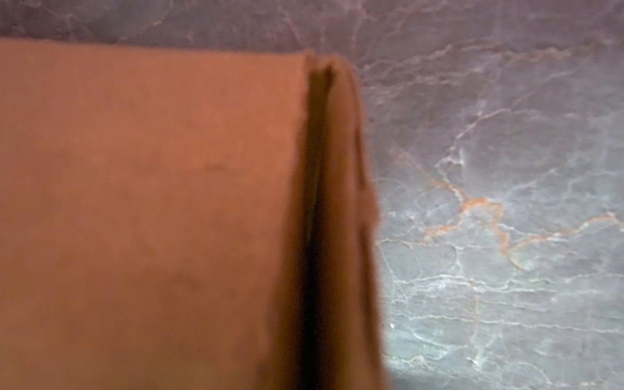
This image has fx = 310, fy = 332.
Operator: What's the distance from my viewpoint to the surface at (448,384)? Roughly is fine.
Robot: ~16 centimetres
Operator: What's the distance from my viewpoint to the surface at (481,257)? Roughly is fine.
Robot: ~13 centimetres
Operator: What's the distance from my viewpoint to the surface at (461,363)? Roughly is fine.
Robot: ~16 centimetres
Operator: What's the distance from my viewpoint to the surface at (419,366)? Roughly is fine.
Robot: ~16 centimetres
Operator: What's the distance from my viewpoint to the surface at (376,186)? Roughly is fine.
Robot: ~12 centimetres
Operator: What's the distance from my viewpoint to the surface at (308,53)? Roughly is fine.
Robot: ~11 centimetres
